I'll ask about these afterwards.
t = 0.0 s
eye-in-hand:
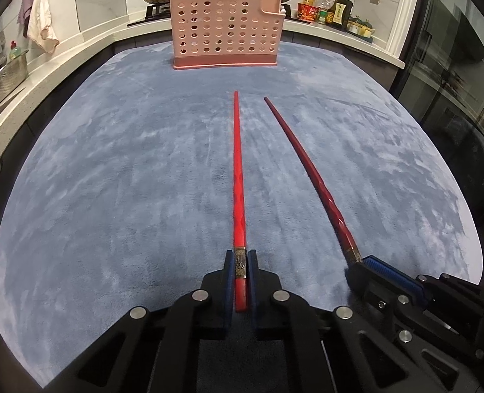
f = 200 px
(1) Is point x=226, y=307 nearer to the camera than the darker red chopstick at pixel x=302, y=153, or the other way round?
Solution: Point x=226, y=307
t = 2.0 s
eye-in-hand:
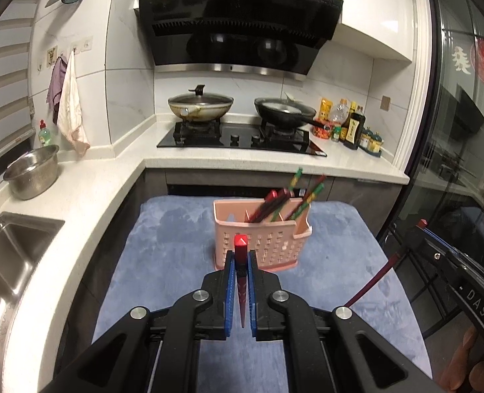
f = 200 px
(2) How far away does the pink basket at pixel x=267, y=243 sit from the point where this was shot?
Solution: Roughly 36.1 centimetres
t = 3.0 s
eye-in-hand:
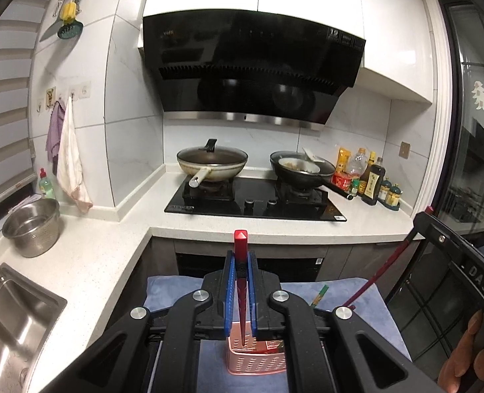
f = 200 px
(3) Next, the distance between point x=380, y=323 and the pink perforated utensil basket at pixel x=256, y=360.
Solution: Roughly 39.8 centimetres
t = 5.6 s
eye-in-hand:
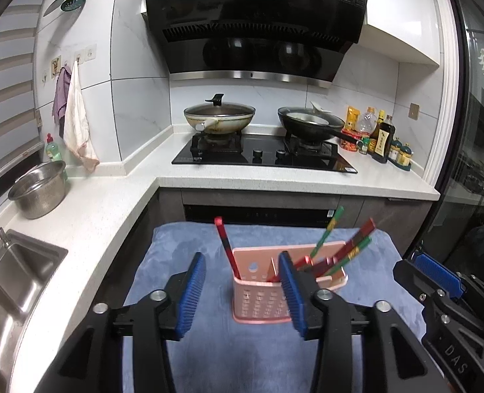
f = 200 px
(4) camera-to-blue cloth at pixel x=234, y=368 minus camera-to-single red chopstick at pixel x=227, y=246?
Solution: Roughly 3.5 centimetres
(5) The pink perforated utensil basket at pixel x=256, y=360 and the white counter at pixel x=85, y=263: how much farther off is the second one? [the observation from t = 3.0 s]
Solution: Roughly 18.8 centimetres
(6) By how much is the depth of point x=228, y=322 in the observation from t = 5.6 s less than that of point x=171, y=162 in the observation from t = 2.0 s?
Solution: 40.4 centimetres
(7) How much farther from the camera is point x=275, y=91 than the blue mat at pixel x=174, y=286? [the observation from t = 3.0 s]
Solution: Roughly 38.3 centimetres
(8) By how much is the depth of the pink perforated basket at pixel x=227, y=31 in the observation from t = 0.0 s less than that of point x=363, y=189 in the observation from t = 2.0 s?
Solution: 64.4 centimetres
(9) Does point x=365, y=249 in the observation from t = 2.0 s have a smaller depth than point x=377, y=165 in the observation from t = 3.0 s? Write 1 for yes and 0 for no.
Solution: 1
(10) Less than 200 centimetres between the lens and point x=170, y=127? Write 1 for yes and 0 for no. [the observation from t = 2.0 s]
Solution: 1
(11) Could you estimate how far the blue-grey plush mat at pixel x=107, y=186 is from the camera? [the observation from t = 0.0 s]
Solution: Roughly 14.9 centimetres
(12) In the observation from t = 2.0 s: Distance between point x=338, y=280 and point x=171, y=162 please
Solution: Roughly 66.4 centimetres
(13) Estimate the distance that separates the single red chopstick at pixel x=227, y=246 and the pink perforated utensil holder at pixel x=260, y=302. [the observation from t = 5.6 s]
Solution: Roughly 13.5 centimetres
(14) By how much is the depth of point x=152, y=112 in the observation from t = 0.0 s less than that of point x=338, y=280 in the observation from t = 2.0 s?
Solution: 19.2 centimetres
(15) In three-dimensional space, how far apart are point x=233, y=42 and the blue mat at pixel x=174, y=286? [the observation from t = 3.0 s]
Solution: Roughly 85.3 centimetres
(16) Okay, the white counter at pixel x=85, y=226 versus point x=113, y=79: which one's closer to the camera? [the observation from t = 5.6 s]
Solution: The white counter at pixel x=85, y=226
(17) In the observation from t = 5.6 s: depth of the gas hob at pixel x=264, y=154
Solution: Roughly 85.6 centimetres
